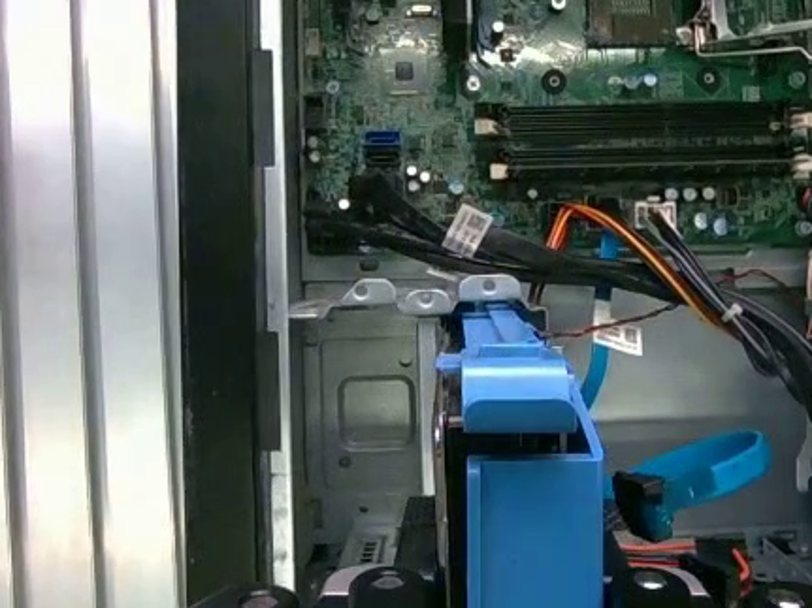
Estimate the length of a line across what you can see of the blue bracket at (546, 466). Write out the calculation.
Actual span ~ 2.1 cm
Endpoints: (465, 475), (602, 460)
Span in the image = sqrt((602 - 465)**2 + (475 - 460)**2) = 138 px
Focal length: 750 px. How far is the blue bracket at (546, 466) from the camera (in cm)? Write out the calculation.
Distance = focal length * actual span / span in the image = 750 * 2.1 / 138 = 11.4 cm
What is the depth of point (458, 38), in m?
0.307
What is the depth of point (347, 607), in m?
0.112
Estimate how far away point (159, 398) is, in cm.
36.7
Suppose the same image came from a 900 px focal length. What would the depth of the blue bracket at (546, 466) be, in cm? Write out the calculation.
Distance = focal length * actual span / span in the image = 900 * 2.1 / 138 = 13.7 cm
